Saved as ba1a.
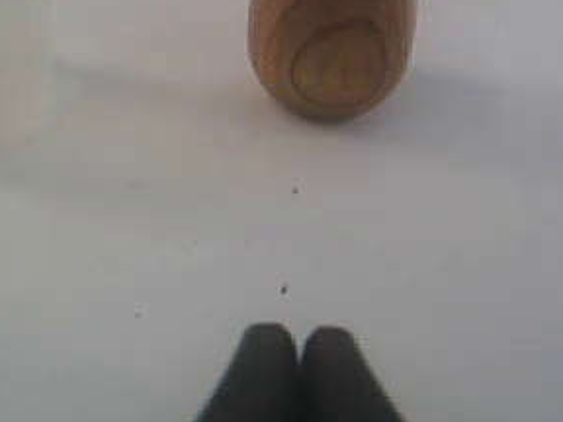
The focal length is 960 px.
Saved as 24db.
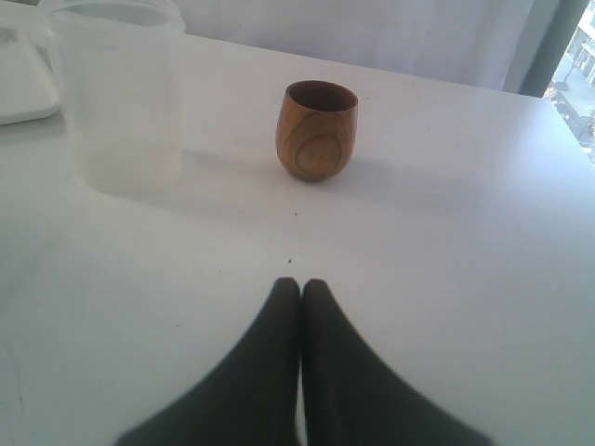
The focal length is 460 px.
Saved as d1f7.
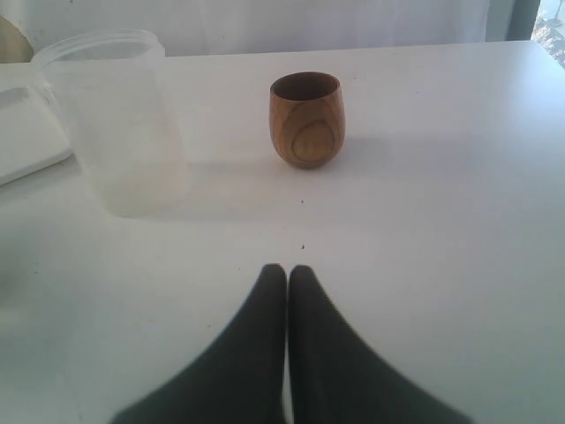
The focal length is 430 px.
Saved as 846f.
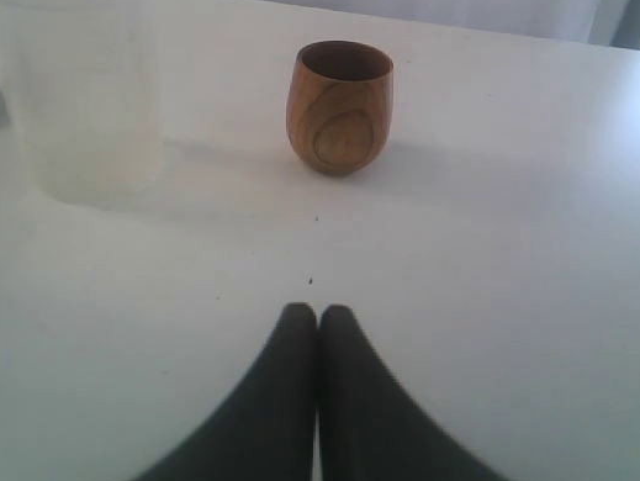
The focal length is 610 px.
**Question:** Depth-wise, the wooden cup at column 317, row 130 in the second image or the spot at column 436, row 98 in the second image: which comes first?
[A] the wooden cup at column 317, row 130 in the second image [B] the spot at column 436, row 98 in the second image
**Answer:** [A] the wooden cup at column 317, row 130 in the second image

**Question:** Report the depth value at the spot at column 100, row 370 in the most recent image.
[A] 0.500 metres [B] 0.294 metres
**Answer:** [B] 0.294 metres

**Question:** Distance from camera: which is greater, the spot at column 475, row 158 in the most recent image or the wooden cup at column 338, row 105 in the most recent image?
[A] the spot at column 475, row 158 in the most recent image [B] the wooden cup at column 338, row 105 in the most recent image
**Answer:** [A] the spot at column 475, row 158 in the most recent image

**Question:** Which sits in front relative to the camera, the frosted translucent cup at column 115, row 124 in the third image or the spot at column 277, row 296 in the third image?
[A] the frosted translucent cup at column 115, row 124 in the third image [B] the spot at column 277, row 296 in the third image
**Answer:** [B] the spot at column 277, row 296 in the third image

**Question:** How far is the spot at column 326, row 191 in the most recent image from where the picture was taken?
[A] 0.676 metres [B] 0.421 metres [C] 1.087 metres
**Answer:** [B] 0.421 metres

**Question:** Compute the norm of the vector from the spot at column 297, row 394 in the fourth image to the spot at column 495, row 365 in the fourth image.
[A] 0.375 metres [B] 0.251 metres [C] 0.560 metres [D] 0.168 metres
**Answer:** [B] 0.251 metres

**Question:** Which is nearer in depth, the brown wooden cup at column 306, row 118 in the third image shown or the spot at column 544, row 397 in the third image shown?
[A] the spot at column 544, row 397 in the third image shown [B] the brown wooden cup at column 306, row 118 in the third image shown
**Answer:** [A] the spot at column 544, row 397 in the third image shown

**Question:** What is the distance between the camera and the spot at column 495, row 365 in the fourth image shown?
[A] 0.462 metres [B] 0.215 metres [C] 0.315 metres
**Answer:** [C] 0.315 metres

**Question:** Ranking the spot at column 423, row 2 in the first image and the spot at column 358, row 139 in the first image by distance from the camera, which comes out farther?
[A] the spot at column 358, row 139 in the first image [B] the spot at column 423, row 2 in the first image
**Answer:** [B] the spot at column 423, row 2 in the first image

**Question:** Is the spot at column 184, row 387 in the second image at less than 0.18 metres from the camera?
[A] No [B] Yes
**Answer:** [A] No

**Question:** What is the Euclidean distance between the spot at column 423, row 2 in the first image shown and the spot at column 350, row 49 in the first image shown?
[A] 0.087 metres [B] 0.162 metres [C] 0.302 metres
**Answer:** [B] 0.162 metres

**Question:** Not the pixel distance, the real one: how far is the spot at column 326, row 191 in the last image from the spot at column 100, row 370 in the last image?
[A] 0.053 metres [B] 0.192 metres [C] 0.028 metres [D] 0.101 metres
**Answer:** [B] 0.192 metres

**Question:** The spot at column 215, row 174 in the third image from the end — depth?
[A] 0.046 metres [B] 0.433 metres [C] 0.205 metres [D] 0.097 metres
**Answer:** [B] 0.433 metres

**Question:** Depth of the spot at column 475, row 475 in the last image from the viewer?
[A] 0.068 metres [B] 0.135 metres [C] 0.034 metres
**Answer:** [A] 0.068 metres

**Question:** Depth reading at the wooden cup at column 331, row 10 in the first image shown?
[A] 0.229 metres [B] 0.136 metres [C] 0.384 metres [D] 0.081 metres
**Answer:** [C] 0.384 metres

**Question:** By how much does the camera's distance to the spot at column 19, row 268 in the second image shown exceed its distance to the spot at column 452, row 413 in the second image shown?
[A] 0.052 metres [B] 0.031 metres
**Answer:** [A] 0.052 metres

